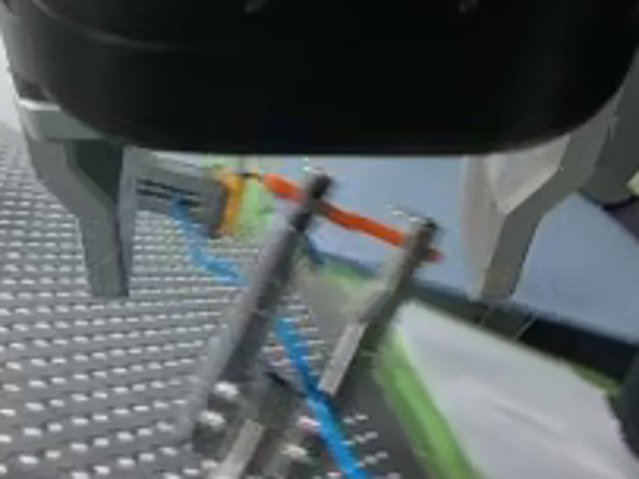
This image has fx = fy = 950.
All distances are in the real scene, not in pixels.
the spot at pixel (86, 401) to the spot at pixel (398, 162) dist	86.5 cm
depth to the spot at pixel (250, 307)	19.0 cm
lens-to-spot at pixel (86, 401) distance	41.1 cm
measured depth of the spot at pixel (587, 319)	99.5 cm
3D distance between the spot at pixel (587, 319) and the spot at pixel (250, 307)	85.6 cm
sensor-to-spot at pixel (627, 105) distance	137.3 cm
